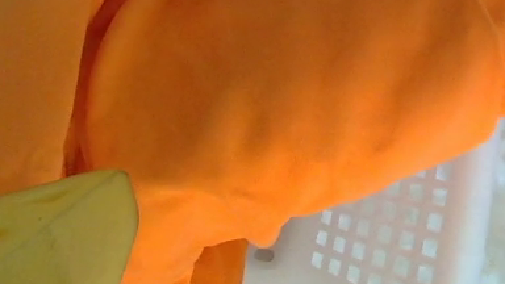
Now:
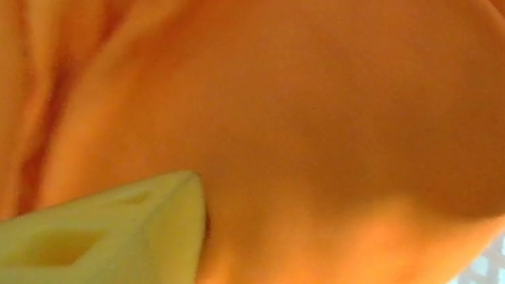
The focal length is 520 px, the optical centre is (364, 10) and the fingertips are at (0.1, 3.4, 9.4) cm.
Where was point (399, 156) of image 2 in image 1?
[384, 55]
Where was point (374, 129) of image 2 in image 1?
[367, 37]
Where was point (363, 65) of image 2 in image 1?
out of view
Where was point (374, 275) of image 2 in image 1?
[360, 136]
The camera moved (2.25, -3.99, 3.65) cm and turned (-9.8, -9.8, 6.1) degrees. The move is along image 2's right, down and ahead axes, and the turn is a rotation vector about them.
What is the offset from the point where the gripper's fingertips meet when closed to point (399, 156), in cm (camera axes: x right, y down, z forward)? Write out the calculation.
Same point in image 1: (384, 55)
Lens distortion: small
Without the rotation = (384, 55) rotated by (9.8, 9.8, -6.1) degrees = (475, -41)
Parallax in y = -41 - 156 = -197 px
Pixels from centre = -41 - 10 = -51 px
Depth = (focal length · move down - pixels from centre · move ahead) / parallax = (520 · (-3.99) - (-51) · 3.65) / (-197) = (-2074.8 - (-186.15)) / (-197) = -1888.65 / (-197) = 9.6 cm
Right of the camera = (x - centre x) · depth / focal length = (399 - 364) · 9.6 / 520 = 0.6 cm
Down from the camera = (y - centre y) · depth / focal length = (156 - 10) · 9.6 / 520 = 2.7 cm
From the fingertips = (right, down, depth) - fingertips = (0.6, 2.7, 9.6) - (0.1, 3.4, 9.4) = (0.5, -0.7, 0.2) cm
Is that point where the fingertips would close? yes
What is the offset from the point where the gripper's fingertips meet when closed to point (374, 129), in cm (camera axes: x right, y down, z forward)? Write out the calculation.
Same point in image 1: (367, 37)
Lens distortion: small
Without the rotation = (367, 37) rotated by (9.8, 9.8, -6.1) degrees = (455, -58)
Parallax in y = -58 - 129 = -187 px
Pixels from centre = -58 - 10 = -68 px
Depth = (focal length · move down - pixels from centre · move ahead) / parallax = (520 · (-3.99) - (-68) · 3.65) / (-187) = (-2074.8 - (-248.2)) / (-187) = -1826.6 / (-187) = 9.8 cm
Right of the camera = (x - centre x) · depth / focal length = (374 - 364) · 9.8 / 520 = 0.2 cm
Down from the camera = (y - centre y) · depth / focal length = (129 - 10) · 9.8 / 520 = 2.2 cm
From the fingertips = (right, down, depth) - fingertips = (0.2, 2.2, 9.8) - (0.1, 3.4, 9.4) = (0.1, -1.2, 0.4) cm
Is that point where the fingertips would close? maybe
